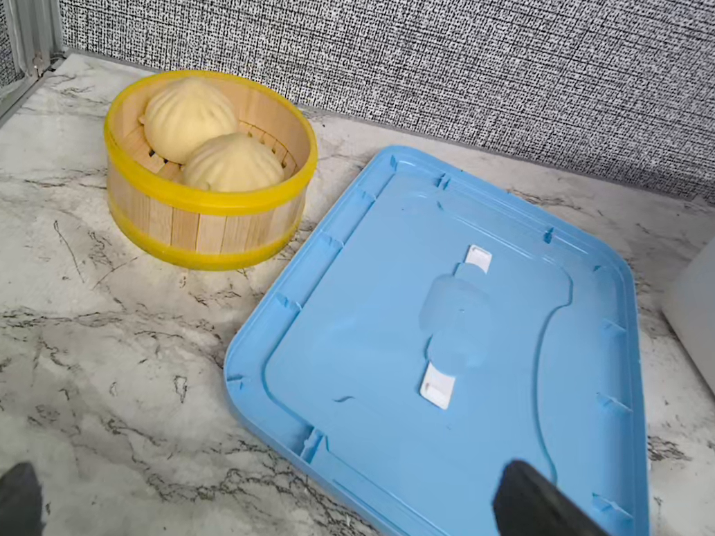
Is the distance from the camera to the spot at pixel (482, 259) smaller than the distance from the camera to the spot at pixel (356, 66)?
yes
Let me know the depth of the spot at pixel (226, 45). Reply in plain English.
I'd say 19.9 inches.
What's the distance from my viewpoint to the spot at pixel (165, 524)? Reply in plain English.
I'd say 8.8 inches.
